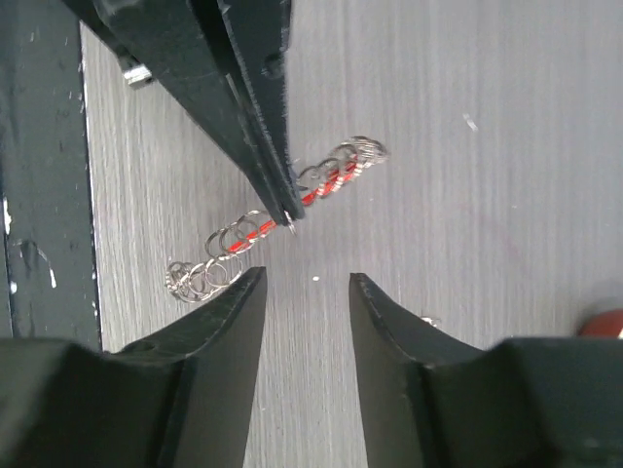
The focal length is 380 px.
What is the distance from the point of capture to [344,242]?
37.7cm

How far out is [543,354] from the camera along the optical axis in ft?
0.111

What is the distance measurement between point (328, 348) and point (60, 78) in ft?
1.074

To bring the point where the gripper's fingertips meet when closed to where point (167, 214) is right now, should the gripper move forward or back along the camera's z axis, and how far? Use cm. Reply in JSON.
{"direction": "forward", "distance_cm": 17.6}

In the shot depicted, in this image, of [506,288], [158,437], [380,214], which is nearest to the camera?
[158,437]

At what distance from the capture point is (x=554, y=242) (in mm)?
462

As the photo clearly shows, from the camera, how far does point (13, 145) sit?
0.943ft

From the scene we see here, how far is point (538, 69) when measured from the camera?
438 millimetres

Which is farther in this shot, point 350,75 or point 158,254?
point 350,75

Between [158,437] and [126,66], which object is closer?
[158,437]

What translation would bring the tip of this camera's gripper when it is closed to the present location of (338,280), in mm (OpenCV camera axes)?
(28, 28, 228)

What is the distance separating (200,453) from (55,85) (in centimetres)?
32.4

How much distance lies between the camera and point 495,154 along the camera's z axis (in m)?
0.427

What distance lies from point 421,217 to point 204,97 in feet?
1.017

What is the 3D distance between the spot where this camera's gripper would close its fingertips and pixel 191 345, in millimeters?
77

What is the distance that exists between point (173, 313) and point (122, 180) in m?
0.120

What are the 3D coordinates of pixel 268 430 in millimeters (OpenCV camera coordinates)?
(-43, 189, 365)

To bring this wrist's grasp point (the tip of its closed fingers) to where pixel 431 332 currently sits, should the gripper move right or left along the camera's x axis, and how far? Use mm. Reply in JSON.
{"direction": "right", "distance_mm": 30}

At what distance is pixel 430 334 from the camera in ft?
0.277

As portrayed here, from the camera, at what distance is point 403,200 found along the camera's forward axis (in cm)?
39.4

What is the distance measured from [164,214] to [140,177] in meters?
0.036

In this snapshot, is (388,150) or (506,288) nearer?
(388,150)

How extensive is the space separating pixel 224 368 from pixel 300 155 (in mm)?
294

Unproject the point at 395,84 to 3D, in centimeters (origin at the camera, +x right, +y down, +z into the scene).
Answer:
(8.3, -15.0, 38.3)

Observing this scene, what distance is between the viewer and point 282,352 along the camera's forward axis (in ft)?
1.196

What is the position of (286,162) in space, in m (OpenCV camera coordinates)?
(-0.011, -0.031, 0.165)

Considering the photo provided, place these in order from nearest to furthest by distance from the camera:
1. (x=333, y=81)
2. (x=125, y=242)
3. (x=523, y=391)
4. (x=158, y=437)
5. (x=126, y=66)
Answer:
(x=523, y=391) < (x=158, y=437) < (x=126, y=66) < (x=125, y=242) < (x=333, y=81)
